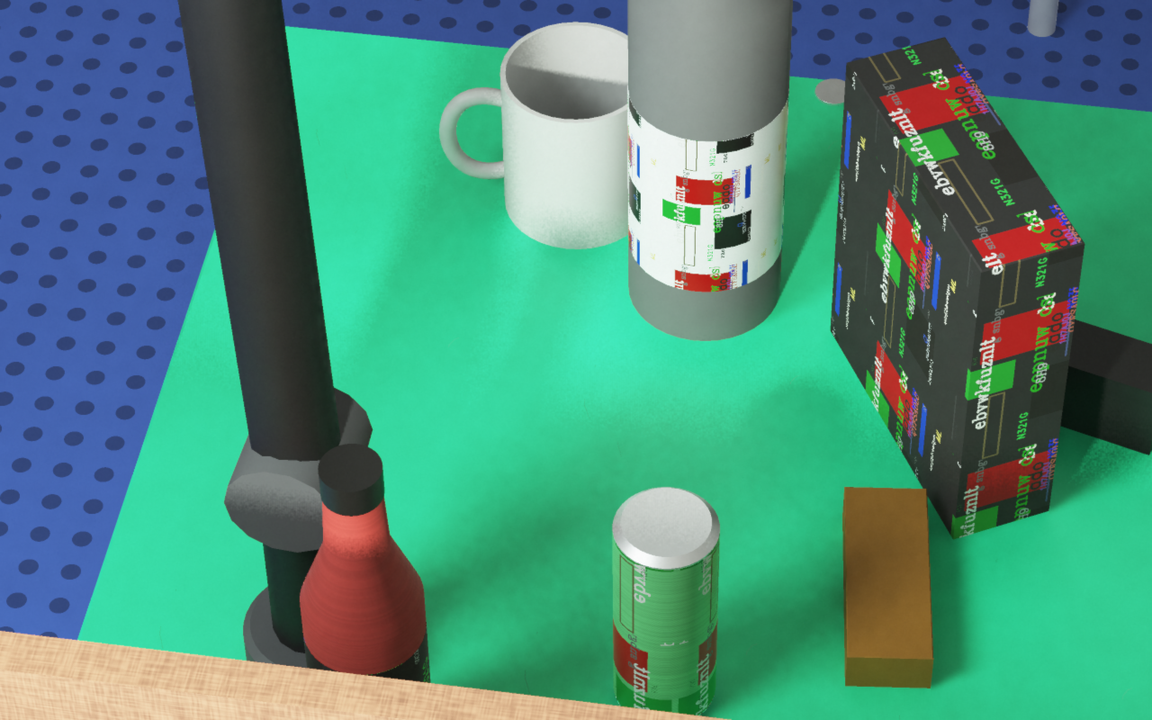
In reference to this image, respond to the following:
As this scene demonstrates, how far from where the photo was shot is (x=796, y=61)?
11.219 ft

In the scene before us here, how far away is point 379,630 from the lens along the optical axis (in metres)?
1.62

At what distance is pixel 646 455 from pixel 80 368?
1345 mm

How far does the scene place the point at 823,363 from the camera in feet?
6.36

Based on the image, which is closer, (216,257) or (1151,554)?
(1151,554)

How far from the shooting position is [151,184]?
330.8 cm

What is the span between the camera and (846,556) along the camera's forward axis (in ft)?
5.92

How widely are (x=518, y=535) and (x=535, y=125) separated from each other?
24.5 centimetres

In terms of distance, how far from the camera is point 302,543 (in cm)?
167.2

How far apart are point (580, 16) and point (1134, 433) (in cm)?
166.6

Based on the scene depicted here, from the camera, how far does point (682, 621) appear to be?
1697 mm

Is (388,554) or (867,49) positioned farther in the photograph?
(867,49)

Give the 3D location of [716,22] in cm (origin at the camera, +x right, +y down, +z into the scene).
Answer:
(7.3, -17.5, 178.0)

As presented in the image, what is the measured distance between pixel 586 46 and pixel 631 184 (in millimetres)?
129

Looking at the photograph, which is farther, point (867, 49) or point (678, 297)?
point (867, 49)

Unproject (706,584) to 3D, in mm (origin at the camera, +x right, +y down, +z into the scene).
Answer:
(64, 111, 1687)

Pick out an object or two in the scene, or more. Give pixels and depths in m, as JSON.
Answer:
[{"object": "block", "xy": [886, 588], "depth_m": 1.791}, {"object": "box", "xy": [953, 285], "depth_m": 1.740}]

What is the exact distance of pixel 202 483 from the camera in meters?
1.88
